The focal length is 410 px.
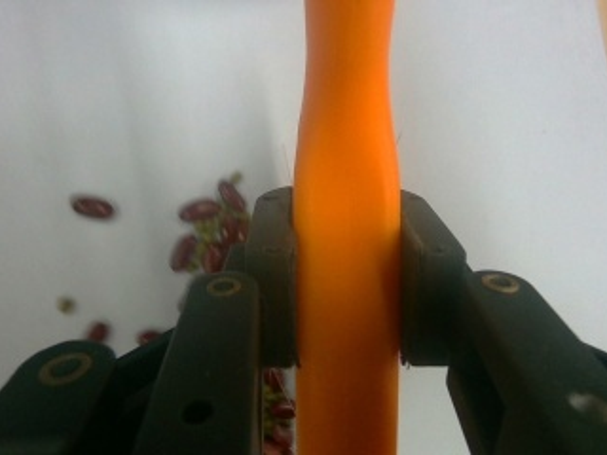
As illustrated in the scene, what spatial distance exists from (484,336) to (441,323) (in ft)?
0.044

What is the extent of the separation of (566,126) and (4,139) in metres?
0.296

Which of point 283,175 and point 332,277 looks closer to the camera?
point 332,277

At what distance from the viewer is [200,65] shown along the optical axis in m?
0.179

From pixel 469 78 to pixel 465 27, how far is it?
0.030 metres

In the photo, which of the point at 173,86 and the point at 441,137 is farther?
the point at 441,137

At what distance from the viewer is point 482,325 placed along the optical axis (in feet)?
0.211

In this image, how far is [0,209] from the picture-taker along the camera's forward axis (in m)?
0.151

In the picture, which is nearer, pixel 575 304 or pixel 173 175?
pixel 173 175

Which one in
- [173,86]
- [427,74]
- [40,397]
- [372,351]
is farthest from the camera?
[427,74]

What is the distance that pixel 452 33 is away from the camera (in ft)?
0.746

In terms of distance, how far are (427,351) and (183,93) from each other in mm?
147

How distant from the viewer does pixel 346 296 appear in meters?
0.073

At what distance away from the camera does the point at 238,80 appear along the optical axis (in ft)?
0.605

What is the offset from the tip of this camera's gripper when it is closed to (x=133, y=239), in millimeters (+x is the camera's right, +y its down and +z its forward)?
(-78, -4, 54)

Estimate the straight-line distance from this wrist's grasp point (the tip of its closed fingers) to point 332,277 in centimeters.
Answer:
4.0

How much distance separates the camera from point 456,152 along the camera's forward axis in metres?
0.224

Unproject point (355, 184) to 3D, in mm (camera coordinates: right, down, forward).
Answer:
(9, -7, 71)

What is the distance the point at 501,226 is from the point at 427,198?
2.07 inches

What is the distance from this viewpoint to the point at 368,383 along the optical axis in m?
0.076

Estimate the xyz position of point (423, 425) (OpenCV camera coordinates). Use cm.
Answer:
(6.1, 10.1, 20.8)

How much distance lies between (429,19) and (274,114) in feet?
0.353

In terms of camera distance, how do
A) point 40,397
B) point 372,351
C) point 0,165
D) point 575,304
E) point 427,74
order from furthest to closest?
point 575,304 → point 427,74 → point 0,165 → point 372,351 → point 40,397

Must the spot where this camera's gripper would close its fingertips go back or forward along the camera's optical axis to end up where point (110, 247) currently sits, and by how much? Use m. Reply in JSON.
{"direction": "forward", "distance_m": 0.051}

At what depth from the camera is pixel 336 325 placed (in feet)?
0.245

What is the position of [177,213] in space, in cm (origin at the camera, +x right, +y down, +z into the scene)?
(-5.3, -0.6, 17.2)

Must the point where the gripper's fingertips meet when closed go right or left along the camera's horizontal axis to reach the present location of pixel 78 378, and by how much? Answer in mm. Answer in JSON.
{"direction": "left", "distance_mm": 41}
